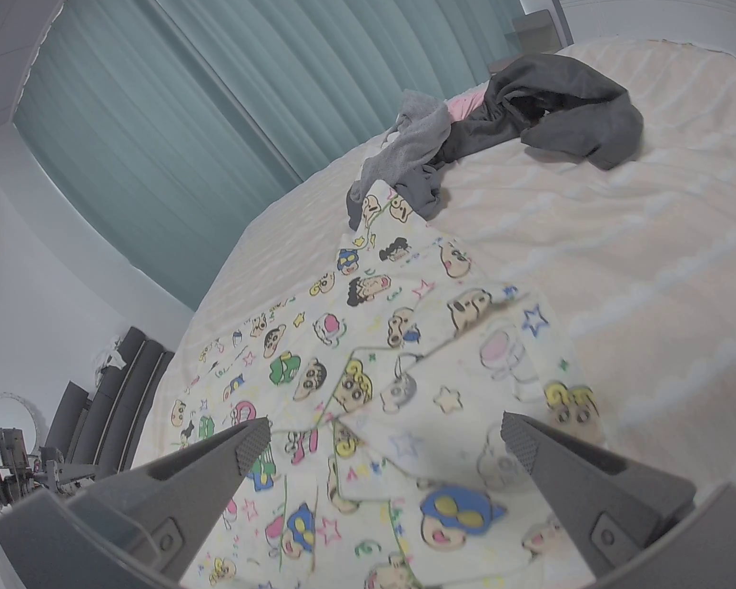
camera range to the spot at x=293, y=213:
0.816 m
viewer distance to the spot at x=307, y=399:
0.238 m
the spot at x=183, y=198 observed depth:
1.408 m
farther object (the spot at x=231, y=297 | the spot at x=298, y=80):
The spot at x=298, y=80
